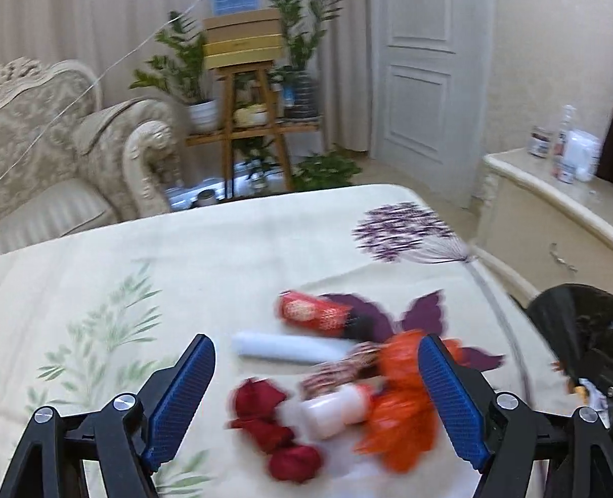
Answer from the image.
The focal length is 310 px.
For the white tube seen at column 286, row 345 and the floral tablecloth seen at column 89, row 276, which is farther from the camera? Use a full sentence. Of the white tube seen at column 286, row 345 and the floral tablecloth seen at column 89, row 276, the more remote from the camera is the floral tablecloth.
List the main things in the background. Sofa, potted plants, wooden stand, door, counter
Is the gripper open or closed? Open
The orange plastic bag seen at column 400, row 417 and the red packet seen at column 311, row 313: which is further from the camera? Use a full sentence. Checking the orange plastic bag seen at column 400, row 417 against the red packet seen at column 311, row 313, the farther from the camera turns out to be the red packet.
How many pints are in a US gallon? Eight pints
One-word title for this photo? Clutter
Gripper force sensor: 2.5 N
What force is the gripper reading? The gripper force sensor reads 2.5 N.
